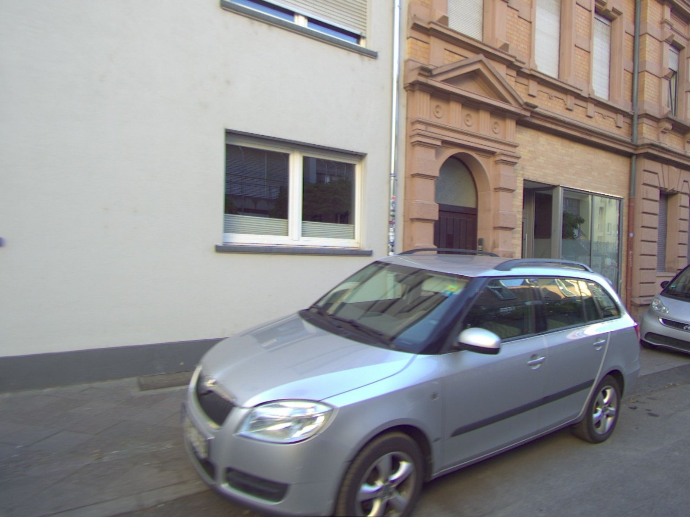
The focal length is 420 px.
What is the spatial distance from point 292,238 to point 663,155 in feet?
34.3

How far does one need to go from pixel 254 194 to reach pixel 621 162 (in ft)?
30.3

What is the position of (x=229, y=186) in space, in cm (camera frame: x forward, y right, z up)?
(1145, -313, 185)

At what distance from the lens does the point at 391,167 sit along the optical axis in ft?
21.0

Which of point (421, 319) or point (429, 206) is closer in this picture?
point (421, 319)

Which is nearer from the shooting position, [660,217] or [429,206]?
[429,206]

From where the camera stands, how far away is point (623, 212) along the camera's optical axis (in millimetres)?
10512

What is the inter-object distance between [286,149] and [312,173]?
3683 millimetres

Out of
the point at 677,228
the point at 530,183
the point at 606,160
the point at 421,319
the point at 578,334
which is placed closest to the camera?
the point at 578,334

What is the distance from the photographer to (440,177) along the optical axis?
8.29 m

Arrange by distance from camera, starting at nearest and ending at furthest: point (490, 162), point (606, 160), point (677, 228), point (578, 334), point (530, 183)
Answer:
point (578, 334) < point (490, 162) < point (530, 183) < point (606, 160) < point (677, 228)

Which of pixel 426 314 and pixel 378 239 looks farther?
pixel 378 239

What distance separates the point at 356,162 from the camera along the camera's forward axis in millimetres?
6569

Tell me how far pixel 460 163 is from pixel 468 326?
168 inches

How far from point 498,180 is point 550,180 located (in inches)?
77.3

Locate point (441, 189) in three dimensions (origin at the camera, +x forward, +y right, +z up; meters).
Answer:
(8.76, 1.99, 1.36)

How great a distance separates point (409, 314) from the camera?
412cm

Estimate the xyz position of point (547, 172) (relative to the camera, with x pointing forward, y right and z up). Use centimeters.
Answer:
(877, 416, 170)

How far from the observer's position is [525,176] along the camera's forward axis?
8494 millimetres

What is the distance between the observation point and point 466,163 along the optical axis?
7.86m

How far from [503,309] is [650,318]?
5117 millimetres

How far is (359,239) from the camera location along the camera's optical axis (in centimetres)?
649

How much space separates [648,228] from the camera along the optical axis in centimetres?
1076
